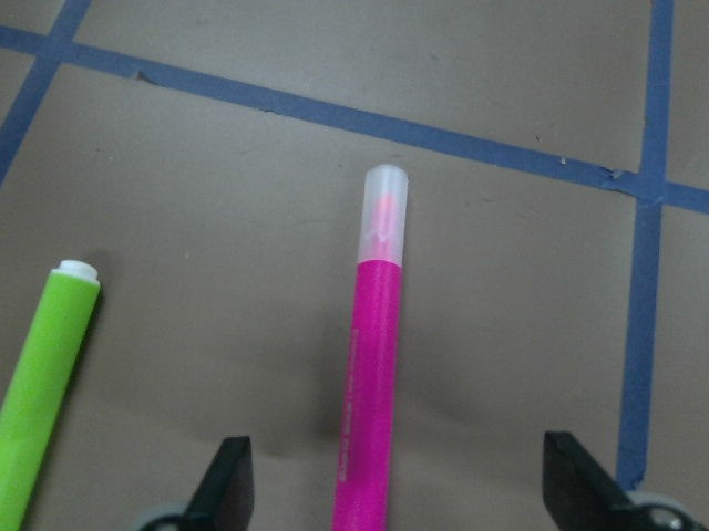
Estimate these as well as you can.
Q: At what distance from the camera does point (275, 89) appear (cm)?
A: Approximately 20.4cm.
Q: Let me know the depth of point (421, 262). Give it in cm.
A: The camera is 18.5cm from point (421, 262).
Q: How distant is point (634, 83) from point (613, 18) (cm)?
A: Around 3.3cm, point to point.
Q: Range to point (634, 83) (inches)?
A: Looks like 8.3in.
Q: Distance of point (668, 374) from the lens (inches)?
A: Somewhere near 6.9in.
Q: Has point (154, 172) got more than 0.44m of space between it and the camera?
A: no
